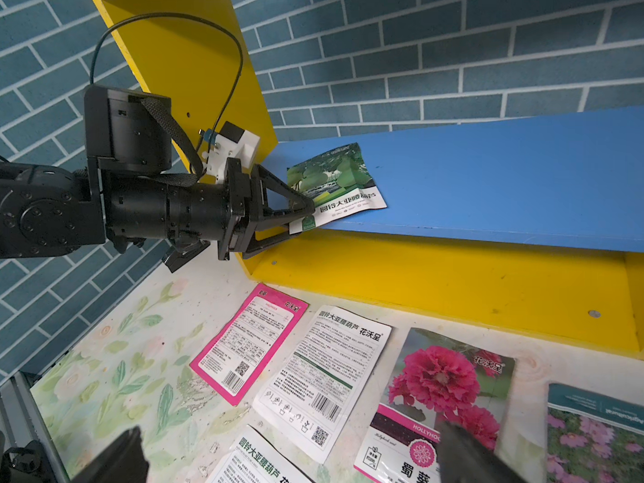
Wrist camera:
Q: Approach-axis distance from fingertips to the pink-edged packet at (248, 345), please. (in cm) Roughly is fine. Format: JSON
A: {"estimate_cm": 30}
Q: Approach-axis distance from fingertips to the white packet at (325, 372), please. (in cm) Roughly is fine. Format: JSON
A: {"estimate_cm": 24}
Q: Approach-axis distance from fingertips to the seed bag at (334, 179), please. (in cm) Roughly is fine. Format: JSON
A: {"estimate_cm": 37}
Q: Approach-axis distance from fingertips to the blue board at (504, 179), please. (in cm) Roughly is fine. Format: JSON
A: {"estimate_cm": 26}
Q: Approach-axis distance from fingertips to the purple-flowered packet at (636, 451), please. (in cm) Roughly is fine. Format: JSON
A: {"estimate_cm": 11}
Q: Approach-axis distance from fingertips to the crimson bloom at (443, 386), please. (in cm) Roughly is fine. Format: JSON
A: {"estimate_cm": 19}
